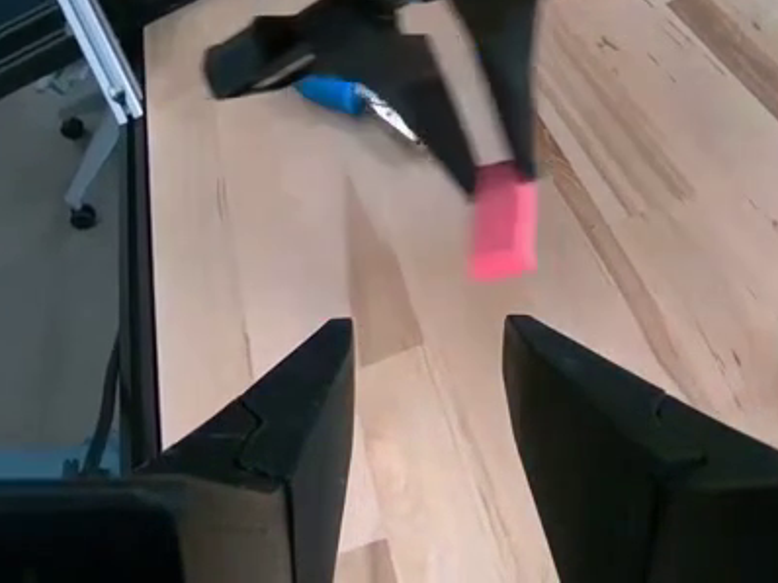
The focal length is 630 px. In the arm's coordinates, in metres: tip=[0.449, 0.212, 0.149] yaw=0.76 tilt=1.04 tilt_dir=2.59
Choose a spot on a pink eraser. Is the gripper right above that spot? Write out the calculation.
Pink eraser: pixel (507, 198)
Where the gripper would land: (580, 518)
Gap right in the image ≈ 0.001 m
Gap up in the image ≈ 0.096 m
Image right, in the arm's axes = (cos(yaw), sin(yaw)) = (cos(0.76), sin(0.76)) = (0.725, 0.689)
Image up, in the arm's axes = (-sin(yaw), cos(yaw)) = (-0.689, 0.725)
Move = gap right · image right + gap up · image up = 0.001 · (0.725, 0.689) + 0.096 · (-0.689, 0.725) = (-0.065, 0.070) m
Target = tip + move = (0.449, 0.212) + (-0.065, 0.070) = (0.384, 0.282) m
Distance to move = √((-0.065)² + 0.070²) = 0.096 m
Lined up (within 0.02 m)? 0.096 ≥ 0.02, so no
